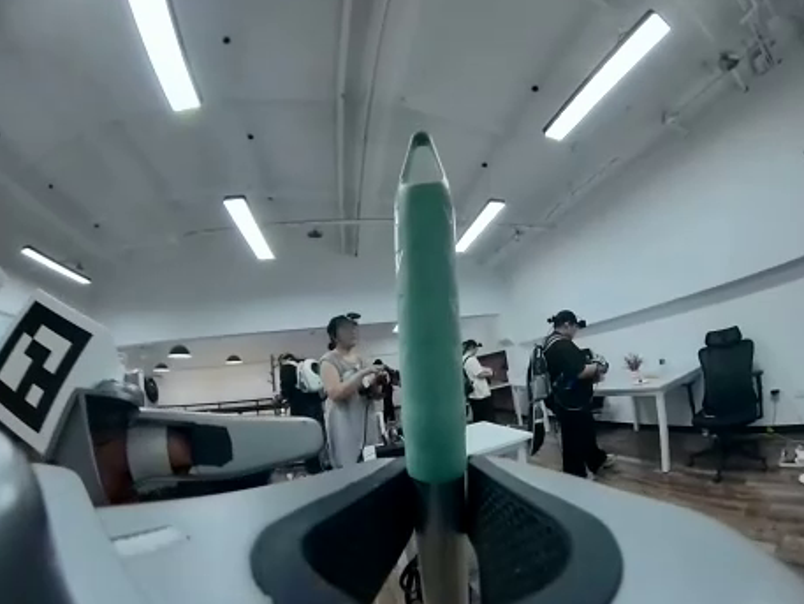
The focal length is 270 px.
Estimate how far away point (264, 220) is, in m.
3.256
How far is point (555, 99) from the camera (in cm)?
193.2
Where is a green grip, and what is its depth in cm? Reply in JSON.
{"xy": [428, 309], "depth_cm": 9.5}
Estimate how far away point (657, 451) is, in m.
2.153
